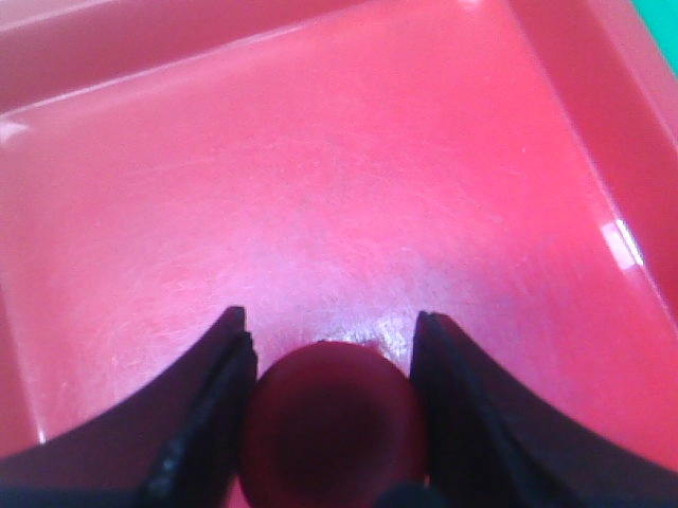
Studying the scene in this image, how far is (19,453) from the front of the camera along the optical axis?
0.064 meters

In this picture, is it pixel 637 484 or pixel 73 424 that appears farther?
pixel 73 424

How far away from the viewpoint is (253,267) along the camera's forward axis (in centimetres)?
18.4

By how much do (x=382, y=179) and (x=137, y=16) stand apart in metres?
0.104

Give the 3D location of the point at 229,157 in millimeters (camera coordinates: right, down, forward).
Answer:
(-41, -27, 195)

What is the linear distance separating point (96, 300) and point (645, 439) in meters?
0.190

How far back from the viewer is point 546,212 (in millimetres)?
194

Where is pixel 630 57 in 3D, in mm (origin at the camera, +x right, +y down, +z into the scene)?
(99, -59, 178)

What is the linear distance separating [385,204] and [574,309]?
7.6 centimetres

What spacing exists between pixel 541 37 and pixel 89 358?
0.666 feet

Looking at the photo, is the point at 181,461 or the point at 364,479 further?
the point at 364,479

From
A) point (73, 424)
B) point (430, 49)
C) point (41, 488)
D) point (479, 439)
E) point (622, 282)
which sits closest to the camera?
point (41, 488)

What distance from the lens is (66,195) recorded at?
0.617 ft

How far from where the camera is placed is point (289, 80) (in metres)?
0.205

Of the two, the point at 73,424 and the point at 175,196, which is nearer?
the point at 73,424

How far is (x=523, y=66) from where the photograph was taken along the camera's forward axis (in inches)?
8.30

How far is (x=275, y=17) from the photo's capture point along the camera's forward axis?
0.665 ft

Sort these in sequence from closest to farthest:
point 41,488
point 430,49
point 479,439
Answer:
point 41,488
point 479,439
point 430,49

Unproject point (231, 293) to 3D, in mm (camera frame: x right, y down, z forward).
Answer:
(-38, 22, 181)

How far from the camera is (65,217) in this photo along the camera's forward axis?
18.6cm

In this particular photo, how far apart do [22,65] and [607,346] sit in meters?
0.226

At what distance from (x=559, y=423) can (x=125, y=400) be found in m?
0.065

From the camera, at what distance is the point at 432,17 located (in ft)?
0.706
